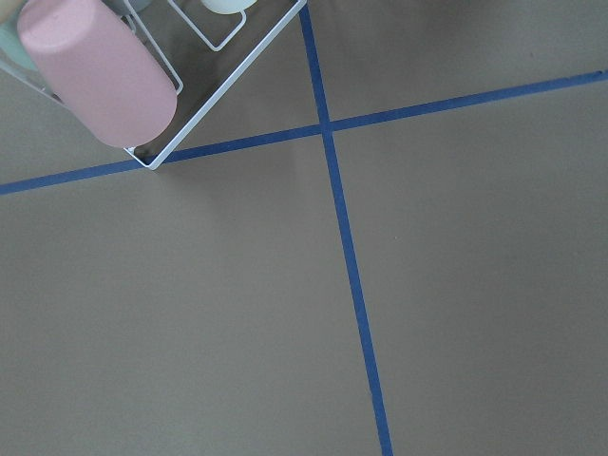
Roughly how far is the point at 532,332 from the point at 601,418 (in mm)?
99

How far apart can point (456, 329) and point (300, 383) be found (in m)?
0.152

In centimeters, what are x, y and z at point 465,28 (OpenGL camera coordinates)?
(15.4, 19.5, -42.3)

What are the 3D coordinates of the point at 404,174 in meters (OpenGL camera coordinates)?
(0.094, 0.053, -0.417)

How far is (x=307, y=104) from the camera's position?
16.69 inches

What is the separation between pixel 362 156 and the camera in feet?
1.377

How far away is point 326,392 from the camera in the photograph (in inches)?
16.07

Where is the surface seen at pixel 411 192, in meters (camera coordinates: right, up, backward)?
(0.101, 0.036, -0.416)

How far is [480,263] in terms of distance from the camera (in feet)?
1.347

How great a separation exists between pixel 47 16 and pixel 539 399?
0.489 metres

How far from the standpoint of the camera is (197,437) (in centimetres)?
40.9

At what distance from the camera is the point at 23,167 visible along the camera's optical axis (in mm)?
428

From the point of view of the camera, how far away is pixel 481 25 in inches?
16.65

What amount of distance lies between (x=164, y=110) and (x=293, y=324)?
21.7 cm

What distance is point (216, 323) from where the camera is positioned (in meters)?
0.415

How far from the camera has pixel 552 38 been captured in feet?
1.378

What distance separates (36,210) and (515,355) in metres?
0.472

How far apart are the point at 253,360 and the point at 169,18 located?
0.339 m
